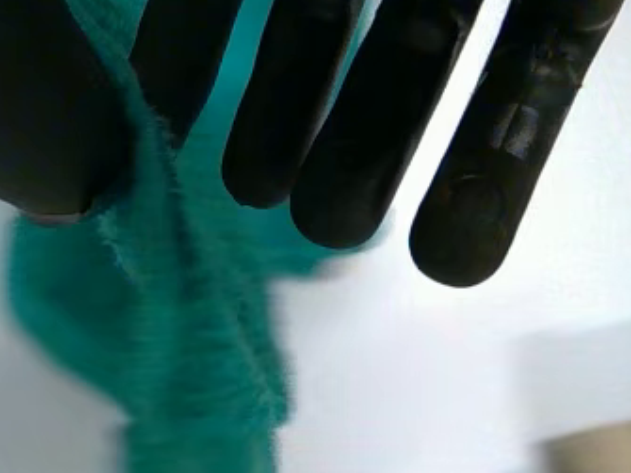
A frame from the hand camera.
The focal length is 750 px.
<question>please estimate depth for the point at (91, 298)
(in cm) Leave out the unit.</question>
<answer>27.0</answer>
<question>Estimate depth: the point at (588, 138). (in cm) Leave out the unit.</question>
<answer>56.5</answer>
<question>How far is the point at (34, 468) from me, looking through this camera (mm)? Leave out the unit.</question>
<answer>249</answer>
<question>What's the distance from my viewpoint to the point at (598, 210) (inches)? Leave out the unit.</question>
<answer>21.2</answer>
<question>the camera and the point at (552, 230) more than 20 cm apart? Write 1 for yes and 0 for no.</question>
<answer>1</answer>
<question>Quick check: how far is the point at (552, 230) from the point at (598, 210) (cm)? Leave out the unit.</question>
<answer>6.3</answer>
